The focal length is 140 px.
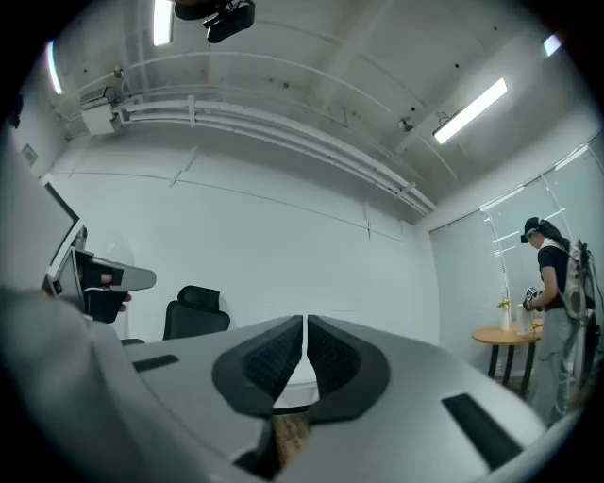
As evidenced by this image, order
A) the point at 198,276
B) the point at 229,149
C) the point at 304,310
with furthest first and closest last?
the point at 229,149 → the point at 304,310 → the point at 198,276

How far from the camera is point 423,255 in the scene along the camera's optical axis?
7.302ft

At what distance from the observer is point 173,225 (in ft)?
3.44

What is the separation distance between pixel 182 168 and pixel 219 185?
0.55m

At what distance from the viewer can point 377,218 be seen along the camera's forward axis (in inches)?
84.55

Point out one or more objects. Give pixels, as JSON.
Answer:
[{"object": "person", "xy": [552, 310]}]

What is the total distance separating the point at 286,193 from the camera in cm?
161.6

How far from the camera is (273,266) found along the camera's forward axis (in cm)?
129.9

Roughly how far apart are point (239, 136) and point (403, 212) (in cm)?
325.8

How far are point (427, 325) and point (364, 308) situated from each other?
1524 millimetres

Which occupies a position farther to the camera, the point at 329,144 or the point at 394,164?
the point at 394,164

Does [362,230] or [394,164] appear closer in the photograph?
[362,230]

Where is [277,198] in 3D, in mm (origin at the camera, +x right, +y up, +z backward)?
(-302, 525, -1552)

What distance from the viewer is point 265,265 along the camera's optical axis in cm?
127.7

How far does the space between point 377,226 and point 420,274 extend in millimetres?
1275

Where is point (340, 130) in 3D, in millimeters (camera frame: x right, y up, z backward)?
(528, 1702, -1753)

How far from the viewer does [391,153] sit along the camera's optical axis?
182.7cm

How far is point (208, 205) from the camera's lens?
1238 millimetres
